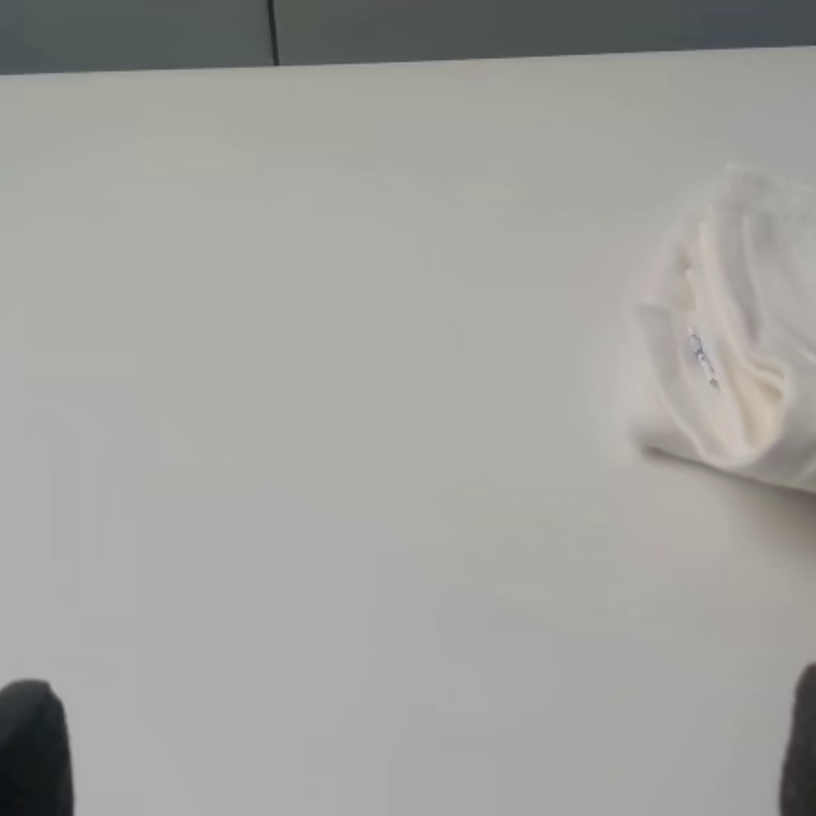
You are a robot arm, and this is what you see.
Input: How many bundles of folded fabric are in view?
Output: One
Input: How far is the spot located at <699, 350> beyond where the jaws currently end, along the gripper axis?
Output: That'd be 34.5 centimetres.
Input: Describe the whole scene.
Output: A mostly bare, pale tabletop fills the view, with a folded piece of white cloth at the right edge. Dark gripper tips show in the two bottom corners, and grey panels with a dark seam run along the top.
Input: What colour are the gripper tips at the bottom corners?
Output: Dark grey or black
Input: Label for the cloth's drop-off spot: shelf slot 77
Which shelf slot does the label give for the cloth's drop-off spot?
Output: Slot 77
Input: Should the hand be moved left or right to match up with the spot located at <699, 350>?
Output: Easy: right.
